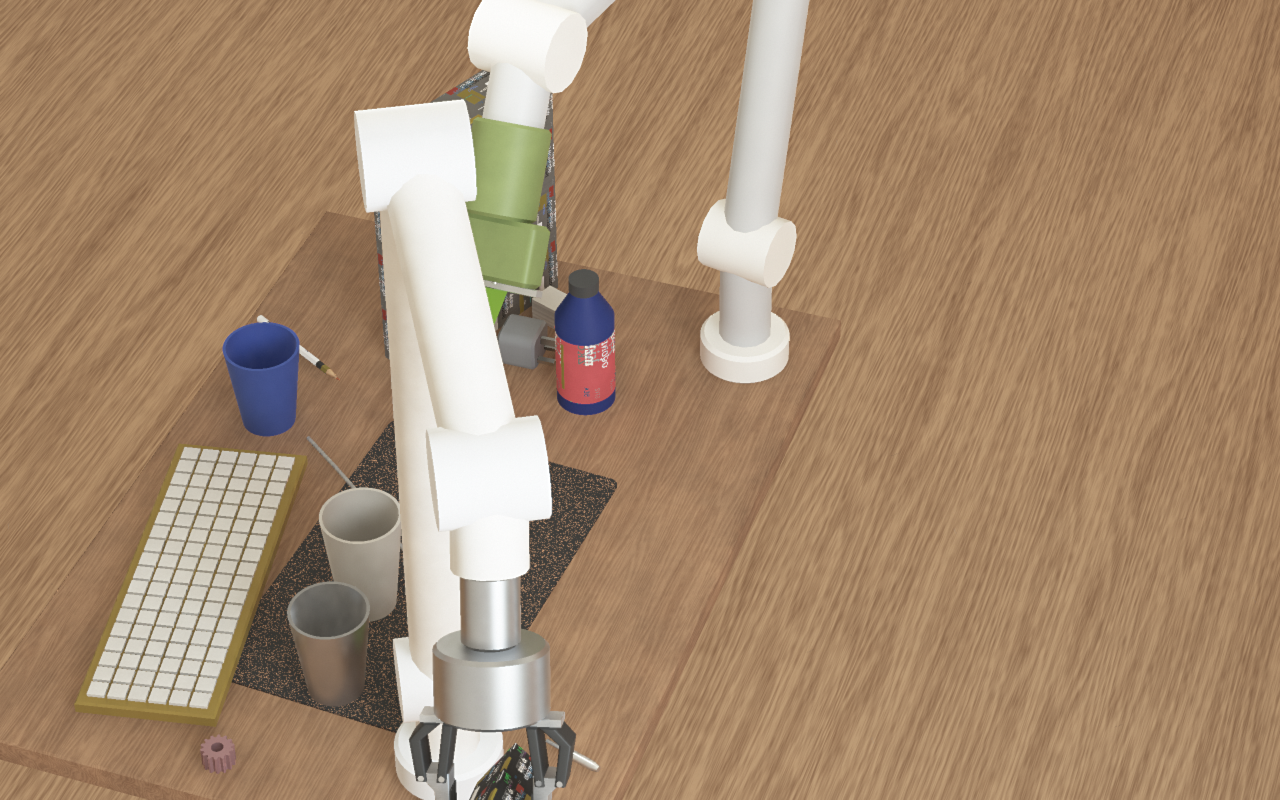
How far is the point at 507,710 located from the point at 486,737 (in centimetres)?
53.0

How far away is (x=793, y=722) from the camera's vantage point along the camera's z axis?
370.8 centimetres

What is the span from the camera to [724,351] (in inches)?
120.19

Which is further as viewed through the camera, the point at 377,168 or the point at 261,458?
the point at 261,458

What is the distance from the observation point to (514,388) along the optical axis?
3.065 metres

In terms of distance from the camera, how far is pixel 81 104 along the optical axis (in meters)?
4.720

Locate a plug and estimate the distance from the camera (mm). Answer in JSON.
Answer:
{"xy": [525, 342], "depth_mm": 3062}

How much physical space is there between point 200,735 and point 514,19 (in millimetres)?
709

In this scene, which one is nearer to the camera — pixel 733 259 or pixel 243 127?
pixel 733 259

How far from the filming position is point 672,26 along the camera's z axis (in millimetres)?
4878

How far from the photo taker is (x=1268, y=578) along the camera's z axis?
12.783 feet

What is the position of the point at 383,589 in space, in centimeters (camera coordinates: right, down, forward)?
(-23.6, 17.4, 278.3)

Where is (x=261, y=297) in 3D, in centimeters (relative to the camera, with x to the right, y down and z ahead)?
(-54.4, -14.7, 435.0)

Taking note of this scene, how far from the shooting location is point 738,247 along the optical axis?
2.971 meters

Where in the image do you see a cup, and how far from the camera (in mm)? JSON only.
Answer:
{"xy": [364, 544], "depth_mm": 2729}

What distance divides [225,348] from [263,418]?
0.081 m

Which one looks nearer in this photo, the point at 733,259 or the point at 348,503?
the point at 348,503

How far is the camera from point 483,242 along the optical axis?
8.299 feet

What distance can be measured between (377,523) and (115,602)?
256 mm
